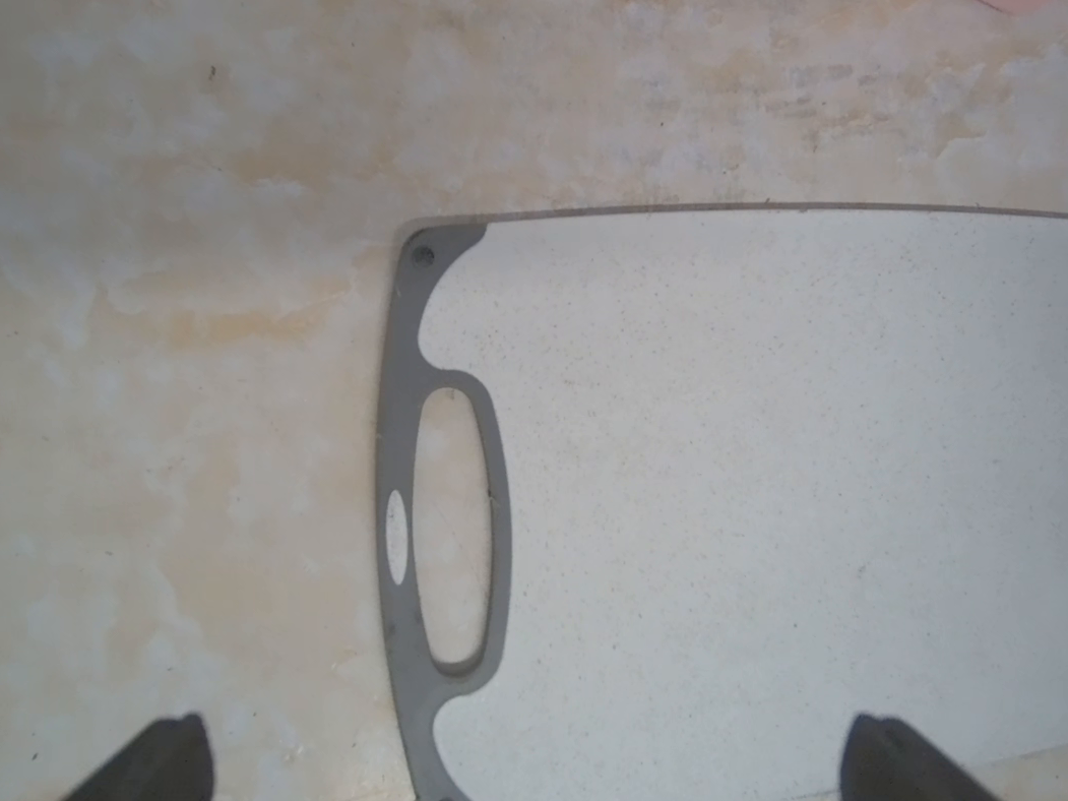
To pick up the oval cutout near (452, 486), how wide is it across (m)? Maybe 0.026 m.
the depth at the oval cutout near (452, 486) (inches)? It's about 9.2 in away.
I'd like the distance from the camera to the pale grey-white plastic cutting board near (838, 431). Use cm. The camera is 26.2 cm from the pale grey-white plastic cutting board near (838, 431).
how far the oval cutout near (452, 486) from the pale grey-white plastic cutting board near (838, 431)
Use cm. Looks like 15.0 cm.
